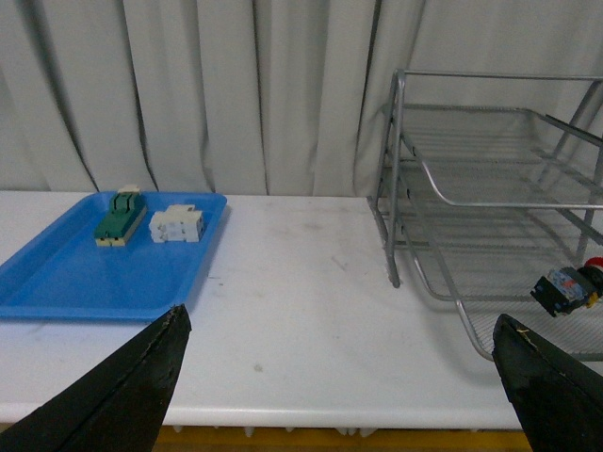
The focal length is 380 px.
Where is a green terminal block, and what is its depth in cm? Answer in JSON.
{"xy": [119, 217], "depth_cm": 60.4}
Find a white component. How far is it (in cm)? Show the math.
Pixel: (176, 224)
Edge pixels: (150, 223), (203, 223)
Size in pixels = 203 - 150 = 53 px
True size ≈ 8.0 cm
Distance = focal length × true size / size in pixels = 380 × 8.0 / 53 = 57.4 cm
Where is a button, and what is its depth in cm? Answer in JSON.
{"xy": [565, 284], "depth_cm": 32.5}
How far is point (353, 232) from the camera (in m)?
0.641
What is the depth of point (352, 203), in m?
0.732
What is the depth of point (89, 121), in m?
0.652
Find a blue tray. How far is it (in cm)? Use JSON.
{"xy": [57, 282], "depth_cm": 51.6}
